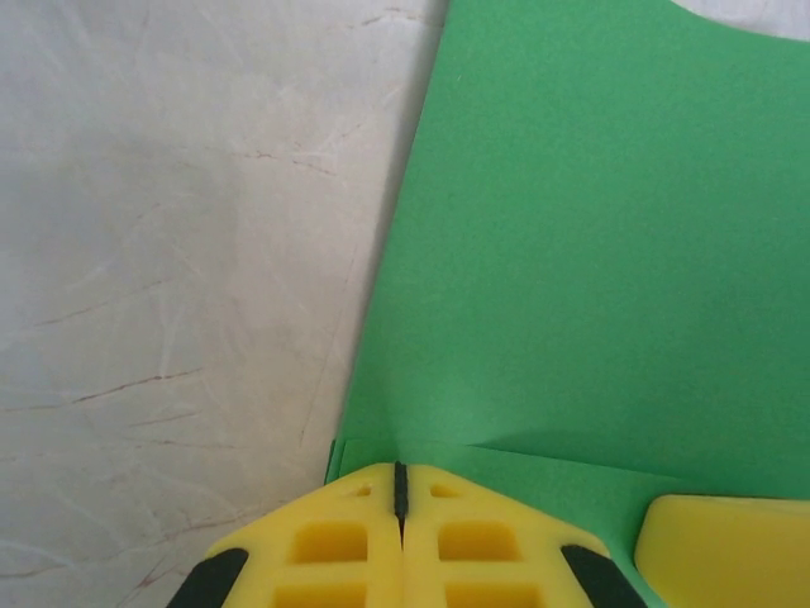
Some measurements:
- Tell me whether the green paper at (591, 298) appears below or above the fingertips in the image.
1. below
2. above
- 2.
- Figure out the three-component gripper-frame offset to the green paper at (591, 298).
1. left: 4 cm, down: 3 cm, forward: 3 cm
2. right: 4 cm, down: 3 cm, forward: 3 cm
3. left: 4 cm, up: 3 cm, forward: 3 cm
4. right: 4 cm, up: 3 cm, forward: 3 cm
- 4.
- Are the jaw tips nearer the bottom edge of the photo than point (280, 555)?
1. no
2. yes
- 1.
